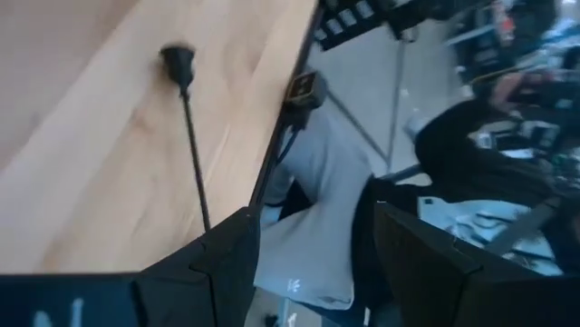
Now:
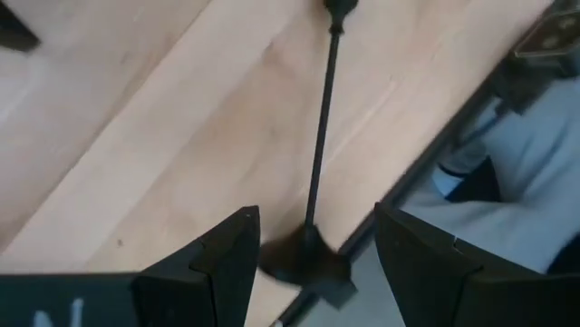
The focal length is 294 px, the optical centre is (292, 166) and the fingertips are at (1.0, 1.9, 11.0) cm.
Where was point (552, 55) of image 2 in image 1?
[304, 97]
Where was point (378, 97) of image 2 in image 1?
[221, 138]
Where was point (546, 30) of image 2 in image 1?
[296, 85]
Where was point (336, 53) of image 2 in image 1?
[187, 111]
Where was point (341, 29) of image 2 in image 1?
[187, 94]
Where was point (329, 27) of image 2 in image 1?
[178, 94]
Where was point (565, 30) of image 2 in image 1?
[304, 84]
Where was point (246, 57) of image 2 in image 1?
[116, 125]
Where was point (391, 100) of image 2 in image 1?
[229, 138]
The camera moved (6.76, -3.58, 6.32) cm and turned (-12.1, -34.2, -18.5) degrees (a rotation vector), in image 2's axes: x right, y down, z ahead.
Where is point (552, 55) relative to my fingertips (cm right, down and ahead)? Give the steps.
In image 1: (304, 97)
Lens distortion: small, but the parallax is too slight for a reliable depth
Estimated depth ≈ 21.1 cm
Right of the camera ≈ 18.9 cm
Down from the camera ≈ -8.0 cm
Offset = (right, down, depth) - fingertips = (18.9, -8.0, 21.1) - (1.0, 1.9, 11.0) = (17.9, -9.9, 10.1) cm
Between the fingers? no
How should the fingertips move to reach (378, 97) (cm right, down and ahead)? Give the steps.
In image 1: (221, 138)
Lens distortion: small
Without the rotation = (221, 138) rotated by (12.1, 34.2, 18.5) degrees = (427, 76)
Parallax in x = 427 - 378 = 49 px
Pixels from centre = 427 - 292 = 135 px
Depth = (focal length × move right - pixels from centre × move ahead) / parallax = (294 × 6.76 - 135 × 6.32) / 49 = (1987.44 - 853.2) / 49 = 1134.24 / 49 = 23.1 cm
Right of the camera = (x - centre x) × depth / focal length = (378 - 292) × 23.1 / 294 = 6.8 cm
Down from the camera = (y - centre y) × depth / focal length = (97 - 166) × 23.1 / 294 = -5.4 cm
Offset = (right, down, depth) - fingertips = (6.8, -5.4, 23.1) - (1.0, 1.9, 11.0) = (5.8, -7.3, 12.1) cm
Between the fingers? no
